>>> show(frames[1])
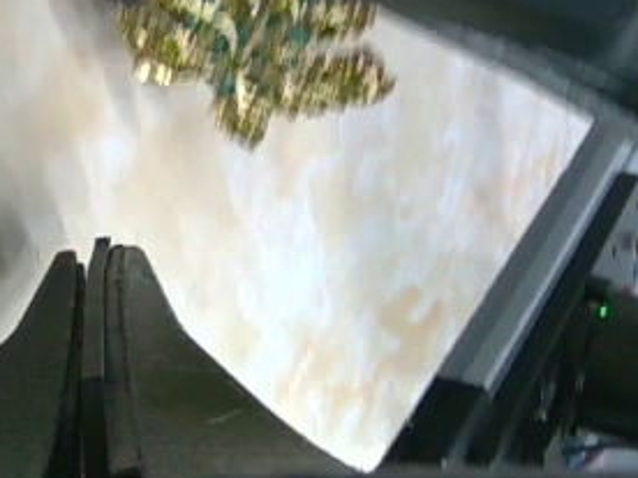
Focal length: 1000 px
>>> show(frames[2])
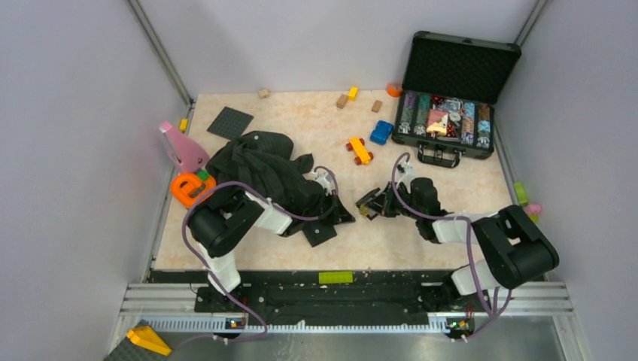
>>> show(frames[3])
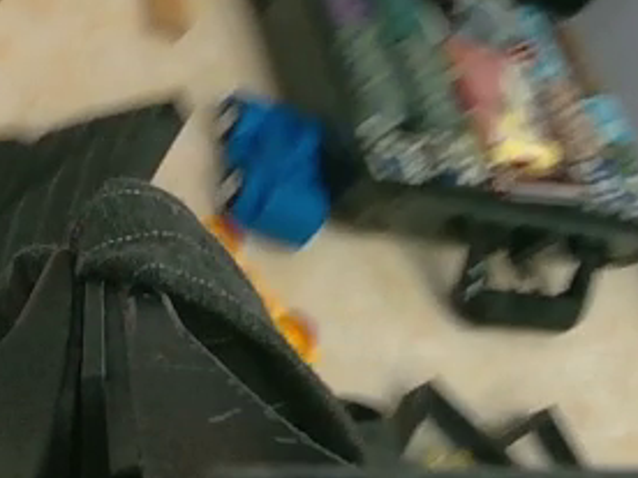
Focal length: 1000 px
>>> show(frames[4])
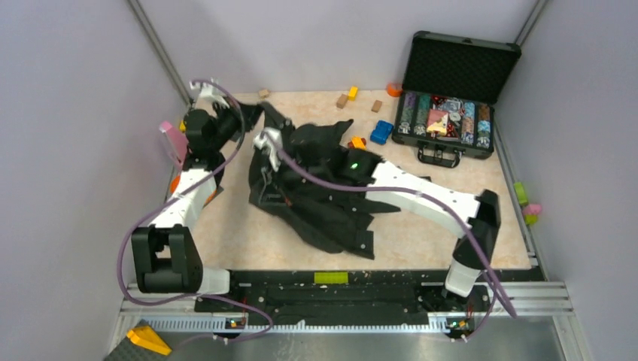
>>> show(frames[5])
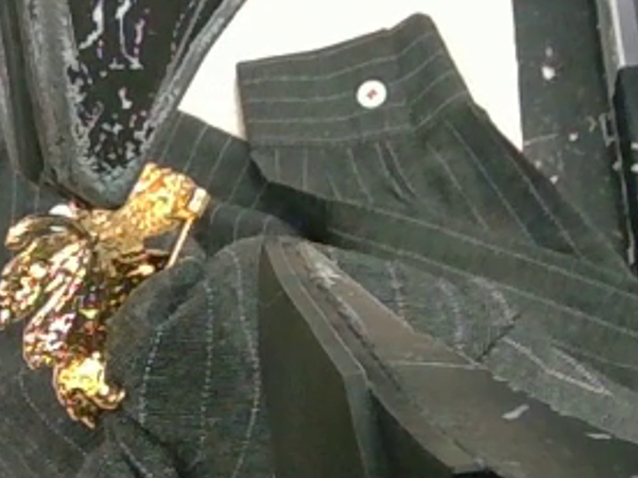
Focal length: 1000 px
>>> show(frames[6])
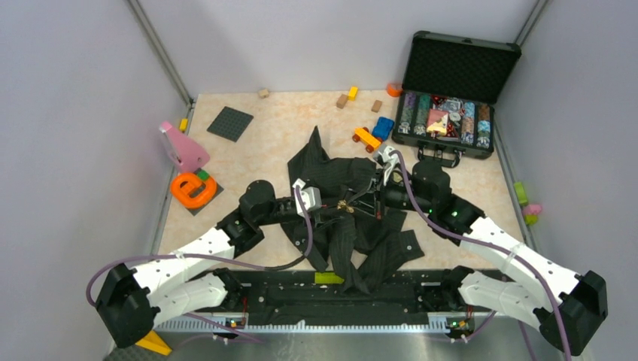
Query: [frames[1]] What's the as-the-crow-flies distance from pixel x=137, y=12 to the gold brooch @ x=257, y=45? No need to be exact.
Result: Around 2 centimeters.
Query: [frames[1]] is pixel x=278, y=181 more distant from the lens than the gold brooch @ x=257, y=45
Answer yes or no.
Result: Yes.
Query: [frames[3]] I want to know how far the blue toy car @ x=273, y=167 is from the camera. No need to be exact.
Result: Around 57 centimeters.
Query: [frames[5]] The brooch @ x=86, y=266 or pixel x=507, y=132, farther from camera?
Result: Pixel x=507, y=132.
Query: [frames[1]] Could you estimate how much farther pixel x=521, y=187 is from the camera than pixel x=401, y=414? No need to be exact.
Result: Around 6 centimeters.
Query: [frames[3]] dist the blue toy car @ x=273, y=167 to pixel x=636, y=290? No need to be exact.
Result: Around 40 centimeters.
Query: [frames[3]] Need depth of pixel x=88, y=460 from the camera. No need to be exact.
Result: Around 7 centimeters.
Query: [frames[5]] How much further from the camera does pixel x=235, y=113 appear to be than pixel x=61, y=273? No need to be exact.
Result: Around 29 centimeters.
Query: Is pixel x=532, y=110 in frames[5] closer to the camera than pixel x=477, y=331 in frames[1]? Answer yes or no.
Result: No.
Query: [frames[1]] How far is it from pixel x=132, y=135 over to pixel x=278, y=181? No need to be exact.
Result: Around 6 centimeters.
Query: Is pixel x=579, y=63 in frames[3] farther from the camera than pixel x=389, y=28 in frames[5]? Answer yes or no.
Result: Yes.
